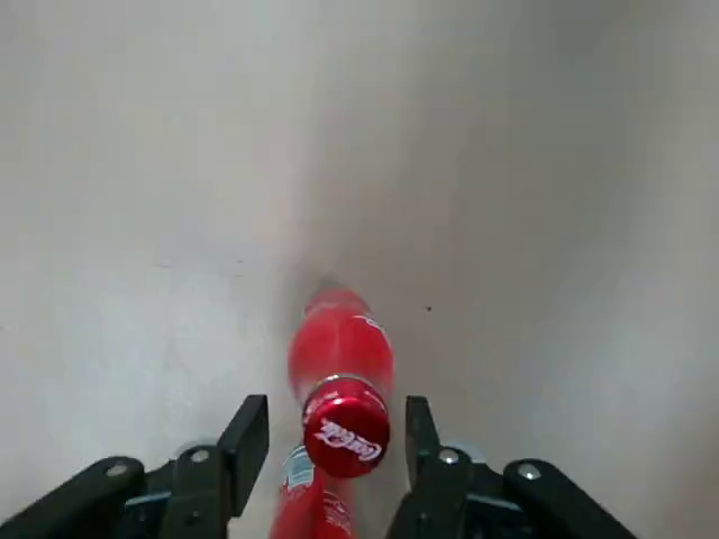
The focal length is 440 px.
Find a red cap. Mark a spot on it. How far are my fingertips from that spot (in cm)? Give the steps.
Where the fingertips would meet: pixel (338, 417), depth ≈ 15.6 cm
Red cap: pixel (345, 414), depth ≈ 13.4 cm
Forward = object depth - fingertip depth = 13.4 - 15.6 = -2.2 cm
Right of the fingertips ≈ 0.3 cm
Down from the fingertips ≈ -0.8 cm
Distance = √(forward² + right² + down²) = √((-2.2)² + 0.3² + (-0.8)²) = 2.4 cm
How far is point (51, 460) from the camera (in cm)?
30.8
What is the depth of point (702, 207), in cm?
32.7
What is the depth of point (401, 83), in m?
0.303
